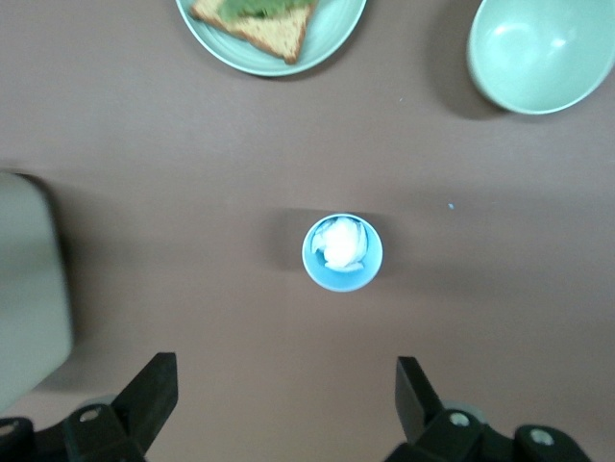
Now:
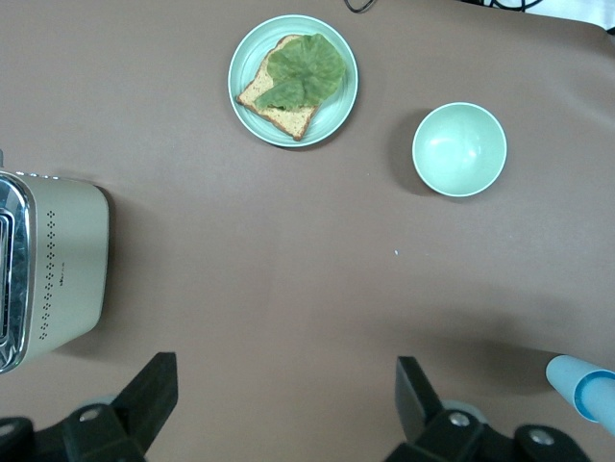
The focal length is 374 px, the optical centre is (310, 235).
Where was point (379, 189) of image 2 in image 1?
[418, 119]
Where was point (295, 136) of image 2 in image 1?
[287, 57]
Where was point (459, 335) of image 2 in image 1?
[545, 304]
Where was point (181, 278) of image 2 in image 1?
[165, 281]
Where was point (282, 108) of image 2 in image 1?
[262, 14]
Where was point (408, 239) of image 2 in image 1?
[467, 185]
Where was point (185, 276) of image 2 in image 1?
[171, 278]
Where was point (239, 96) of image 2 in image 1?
[194, 7]
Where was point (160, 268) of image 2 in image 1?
[136, 271]
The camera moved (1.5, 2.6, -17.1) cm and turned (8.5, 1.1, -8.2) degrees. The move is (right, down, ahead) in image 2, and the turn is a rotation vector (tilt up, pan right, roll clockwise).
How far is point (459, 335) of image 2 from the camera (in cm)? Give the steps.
In image 1: (545, 304)
Lens distortion: small
Corrected for the turn = (545, 304) rotated by (-8.5, -1.1, 8.2) degrees = (529, 396)
Parallax in x = 529 − 459 = 70 px
Pixels from centre = 529 − 310 = 219 px
Depth = (focal length × move right − pixels from centre × move ahead) ÷ parallax = (374 × 1.5 − 219 × (-17.1)) ÷ 70 = (561 − (-3744.9)) ÷ 70 = 4305.9 ÷ 70 = 61.5 cm
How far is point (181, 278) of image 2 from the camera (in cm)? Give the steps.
In image 1: (165, 281)
Lens distortion: small
Corrected for the turn = (165, 281) rotated by (-8.5, -1.1, 8.2) degrees = (144, 316)
Parallax in y = 316 − 278 = 38 px
Pixels from centre = 316 − 235 = 81 px
Depth = (focal length × move down − pixels from centre × move ahead) ÷ parallax = (374 × 2.6 − 81 × (-17.1)) ÷ 38 = (972.4 − (-1385.1)) ÷ 38 = 2357.5 ÷ 38 = 62.0 cm
